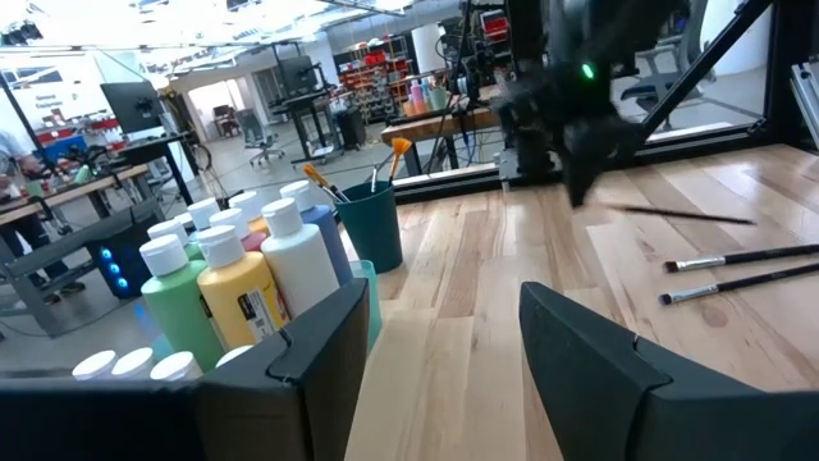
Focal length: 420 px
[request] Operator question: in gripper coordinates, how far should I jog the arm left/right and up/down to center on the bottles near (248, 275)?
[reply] Shift 12.0cm left and 6.5cm down.
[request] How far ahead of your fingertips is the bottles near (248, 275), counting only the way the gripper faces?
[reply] Around 15.3cm forward.
